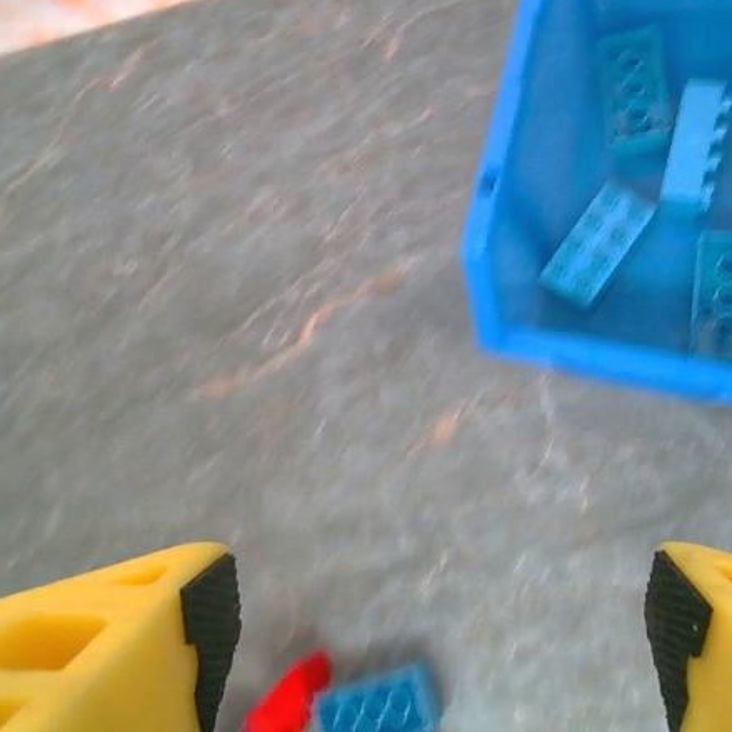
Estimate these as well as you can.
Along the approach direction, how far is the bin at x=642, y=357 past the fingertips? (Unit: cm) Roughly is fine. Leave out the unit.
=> 19
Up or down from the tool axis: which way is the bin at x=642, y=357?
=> down
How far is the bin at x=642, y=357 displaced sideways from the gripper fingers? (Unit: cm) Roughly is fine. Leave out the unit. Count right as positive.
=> +9
